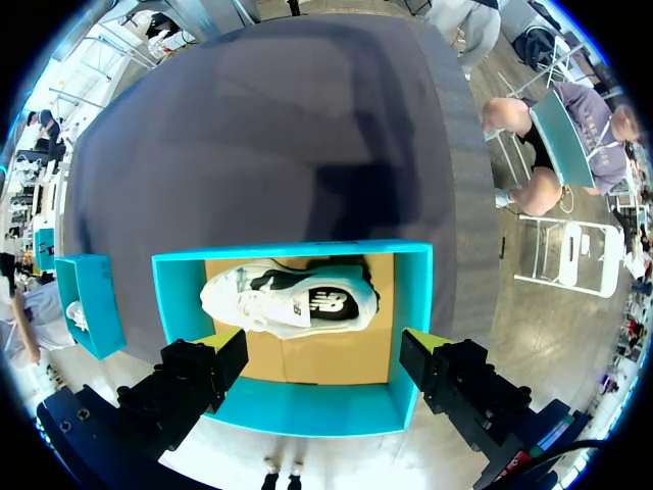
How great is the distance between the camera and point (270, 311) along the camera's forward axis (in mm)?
278

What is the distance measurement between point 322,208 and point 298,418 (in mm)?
369

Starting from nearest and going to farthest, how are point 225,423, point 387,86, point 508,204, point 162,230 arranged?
point 225,423 < point 387,86 < point 162,230 < point 508,204

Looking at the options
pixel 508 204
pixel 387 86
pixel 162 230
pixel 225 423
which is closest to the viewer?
pixel 225 423

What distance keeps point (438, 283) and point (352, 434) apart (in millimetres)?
303

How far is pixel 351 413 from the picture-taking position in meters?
0.29

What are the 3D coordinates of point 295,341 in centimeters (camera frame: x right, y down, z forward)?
(-5.6, 17.1, 37.6)

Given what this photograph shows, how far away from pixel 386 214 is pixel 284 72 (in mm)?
374

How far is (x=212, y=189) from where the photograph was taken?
36.8cm

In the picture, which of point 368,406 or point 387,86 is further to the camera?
point 387,86

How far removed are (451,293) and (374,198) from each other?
0.23 metres

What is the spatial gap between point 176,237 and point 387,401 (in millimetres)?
534

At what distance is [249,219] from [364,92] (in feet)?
1.10

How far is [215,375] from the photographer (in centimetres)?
7.7

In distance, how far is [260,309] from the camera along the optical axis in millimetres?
282

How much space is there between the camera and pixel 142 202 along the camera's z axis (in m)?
0.38

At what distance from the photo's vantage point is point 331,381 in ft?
1.24

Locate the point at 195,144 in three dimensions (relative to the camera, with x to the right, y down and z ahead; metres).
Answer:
(-0.280, -0.227, 0.364)

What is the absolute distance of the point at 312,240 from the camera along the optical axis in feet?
1.19

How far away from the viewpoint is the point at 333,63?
0.34 metres

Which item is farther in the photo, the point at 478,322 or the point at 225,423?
the point at 478,322

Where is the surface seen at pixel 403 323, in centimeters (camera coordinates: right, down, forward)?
(12.0, 11.2, 30.1)

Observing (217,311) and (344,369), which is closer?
(217,311)
